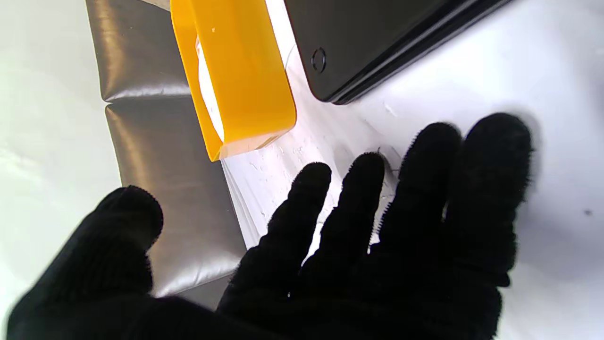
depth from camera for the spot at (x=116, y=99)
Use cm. about 49.8 cm
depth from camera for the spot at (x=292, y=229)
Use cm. about 12.9 cm
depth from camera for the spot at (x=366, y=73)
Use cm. about 11.6 cm
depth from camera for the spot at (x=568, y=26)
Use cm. about 6.7 cm
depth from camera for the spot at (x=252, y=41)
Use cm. about 19.2 cm
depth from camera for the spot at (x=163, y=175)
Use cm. about 50.5 cm
